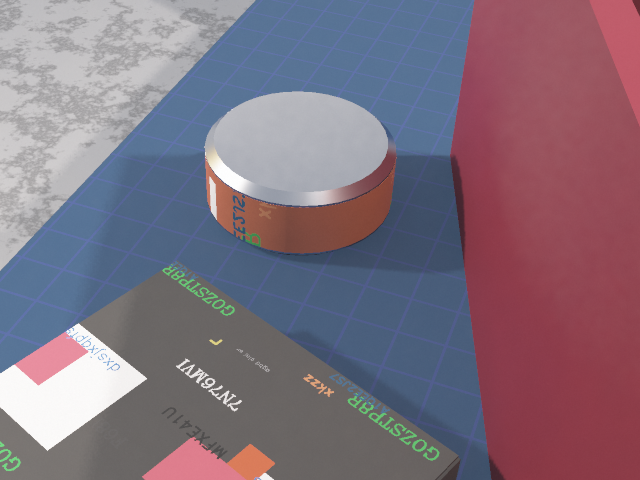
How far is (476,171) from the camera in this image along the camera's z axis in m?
0.394

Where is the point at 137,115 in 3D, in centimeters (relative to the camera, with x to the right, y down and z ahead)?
(-31.9, -21.8, 167.3)

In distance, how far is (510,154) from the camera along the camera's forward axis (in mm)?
326

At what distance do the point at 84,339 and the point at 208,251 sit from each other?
0.093 meters

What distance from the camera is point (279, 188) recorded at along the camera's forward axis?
0.394 metres

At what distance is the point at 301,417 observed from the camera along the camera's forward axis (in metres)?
0.312

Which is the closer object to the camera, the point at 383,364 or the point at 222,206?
the point at 383,364

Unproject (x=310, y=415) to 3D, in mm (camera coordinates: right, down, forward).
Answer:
(-3, 57, 312)

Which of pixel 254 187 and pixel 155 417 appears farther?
pixel 254 187

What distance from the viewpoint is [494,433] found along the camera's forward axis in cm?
33.0

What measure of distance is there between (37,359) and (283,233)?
0.120m

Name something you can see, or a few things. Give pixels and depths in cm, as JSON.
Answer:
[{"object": "can", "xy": [299, 173], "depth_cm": 40.3}]

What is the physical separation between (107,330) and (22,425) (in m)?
0.047

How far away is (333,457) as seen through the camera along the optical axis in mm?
300

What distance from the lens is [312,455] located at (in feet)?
0.986

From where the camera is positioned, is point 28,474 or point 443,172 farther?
point 443,172

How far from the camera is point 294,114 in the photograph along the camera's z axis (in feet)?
1.431

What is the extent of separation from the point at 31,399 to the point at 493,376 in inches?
6.20
